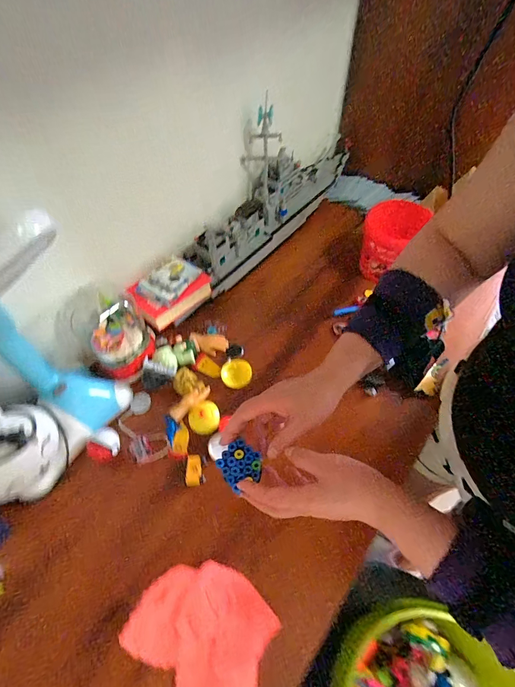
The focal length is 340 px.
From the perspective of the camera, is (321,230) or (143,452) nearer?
(143,452)

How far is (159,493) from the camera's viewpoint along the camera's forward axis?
1.648 ft

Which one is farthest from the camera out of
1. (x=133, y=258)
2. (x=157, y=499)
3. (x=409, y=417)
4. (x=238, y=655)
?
(x=133, y=258)

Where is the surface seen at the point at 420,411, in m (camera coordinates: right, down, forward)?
(0.273, 0.114, 0.576)

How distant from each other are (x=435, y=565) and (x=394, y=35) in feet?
3.119

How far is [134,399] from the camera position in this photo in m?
0.584

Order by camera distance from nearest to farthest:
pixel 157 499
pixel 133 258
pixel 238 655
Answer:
pixel 238 655 < pixel 157 499 < pixel 133 258

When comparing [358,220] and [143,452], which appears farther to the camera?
[358,220]

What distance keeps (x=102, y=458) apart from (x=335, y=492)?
0.351 metres

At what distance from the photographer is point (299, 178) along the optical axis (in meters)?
0.733

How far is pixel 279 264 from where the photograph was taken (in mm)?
741

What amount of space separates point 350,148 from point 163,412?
30.63 inches

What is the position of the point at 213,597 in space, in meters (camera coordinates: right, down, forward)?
(-0.054, 0.316, 0.428)

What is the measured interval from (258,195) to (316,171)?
0.199 m

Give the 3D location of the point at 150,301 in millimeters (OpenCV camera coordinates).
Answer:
(-182, -72, 587)

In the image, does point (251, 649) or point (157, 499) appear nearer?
point (251, 649)

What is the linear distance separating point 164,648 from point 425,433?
1.544 ft

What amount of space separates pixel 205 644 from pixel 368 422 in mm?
381

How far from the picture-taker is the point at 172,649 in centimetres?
39.4

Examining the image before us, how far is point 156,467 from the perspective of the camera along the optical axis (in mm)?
519

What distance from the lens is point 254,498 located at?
1.185ft

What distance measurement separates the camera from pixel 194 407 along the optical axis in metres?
0.563

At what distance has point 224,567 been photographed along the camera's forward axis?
0.448m
